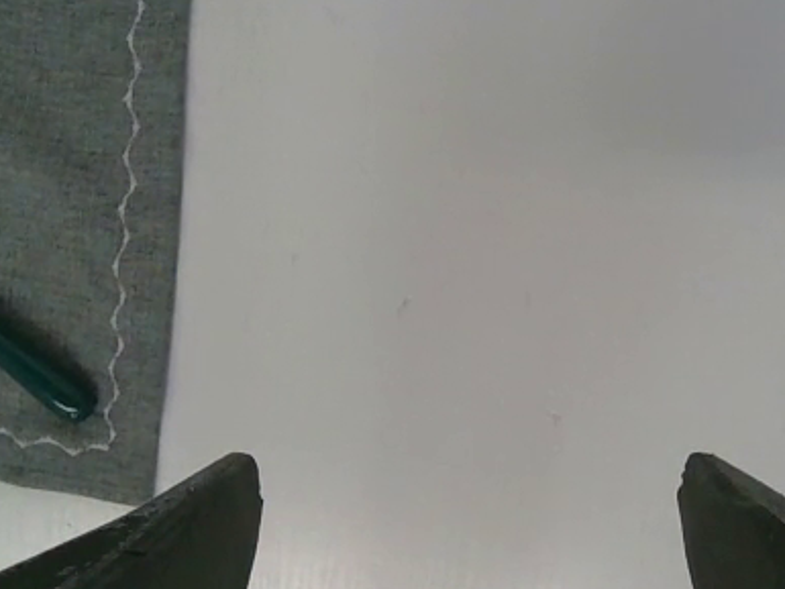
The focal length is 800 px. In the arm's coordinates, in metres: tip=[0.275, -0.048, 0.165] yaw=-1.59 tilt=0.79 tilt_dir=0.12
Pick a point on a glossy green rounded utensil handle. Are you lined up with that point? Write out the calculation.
Glossy green rounded utensil handle: pixel (60, 390)
Spot straight below the gripper: (525, 378)
Error right in the picture ≈ -0.185 m
Error up in the picture ≈ -0.006 m
Picture right, in the arm's axes = (cos(yaw), sin(yaw)) = (cos(-1.59), sin(-1.59)) = (-0.019, -1.000)
Picture up, in the arm's axes = (-sin(yaw), cos(yaw)) = (1.000, -0.019)
Move = error right × picture right + error up × picture up = -0.185 × (-0.019, -1.000) + (-0.006) × (1.000, -0.019) = (-0.002, 0.185) m
Goal = tip + move = (0.275, -0.048) + (-0.002, 0.185) = (0.273, 0.137) m
Distance to move = √((-0.002)² + 0.185²) = 0.185 m
Lined up (within 0.02 m)? 0.185 ≥ 0.02, so no
